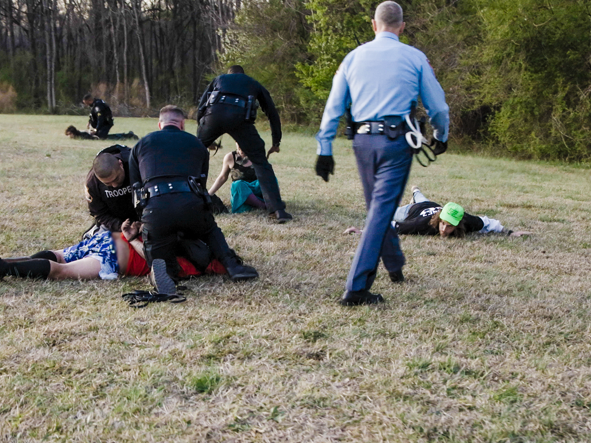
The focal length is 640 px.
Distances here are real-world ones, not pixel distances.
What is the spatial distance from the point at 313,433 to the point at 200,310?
165 cm

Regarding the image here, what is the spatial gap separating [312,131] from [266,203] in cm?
1822

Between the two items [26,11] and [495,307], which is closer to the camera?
[495,307]

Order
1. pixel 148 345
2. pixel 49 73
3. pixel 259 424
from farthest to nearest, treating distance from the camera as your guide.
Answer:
pixel 49 73 > pixel 148 345 > pixel 259 424

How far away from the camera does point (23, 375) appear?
307cm

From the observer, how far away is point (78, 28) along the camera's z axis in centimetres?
4632

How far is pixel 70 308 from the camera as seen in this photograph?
13.3 ft

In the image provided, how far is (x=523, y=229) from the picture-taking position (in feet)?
23.5

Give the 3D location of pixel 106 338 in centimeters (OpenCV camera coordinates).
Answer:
(-104, 64, 355)

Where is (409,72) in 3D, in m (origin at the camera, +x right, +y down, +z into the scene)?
(0.71, -0.93, 4.00)

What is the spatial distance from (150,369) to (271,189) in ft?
14.0

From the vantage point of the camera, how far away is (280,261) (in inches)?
213

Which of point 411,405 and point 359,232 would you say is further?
point 359,232

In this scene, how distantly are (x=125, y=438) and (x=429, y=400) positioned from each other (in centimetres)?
130

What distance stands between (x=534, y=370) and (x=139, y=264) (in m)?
2.90

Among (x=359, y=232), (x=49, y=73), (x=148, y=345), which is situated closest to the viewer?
(x=148, y=345)

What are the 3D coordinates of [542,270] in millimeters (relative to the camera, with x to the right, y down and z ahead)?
(2059, 408, 5304)

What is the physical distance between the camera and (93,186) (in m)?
4.81

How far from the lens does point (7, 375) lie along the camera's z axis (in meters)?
3.06

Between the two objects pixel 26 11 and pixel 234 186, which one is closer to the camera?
pixel 234 186

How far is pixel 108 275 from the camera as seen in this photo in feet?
15.5

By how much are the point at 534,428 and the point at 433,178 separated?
9369 mm

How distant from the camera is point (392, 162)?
4.01 meters
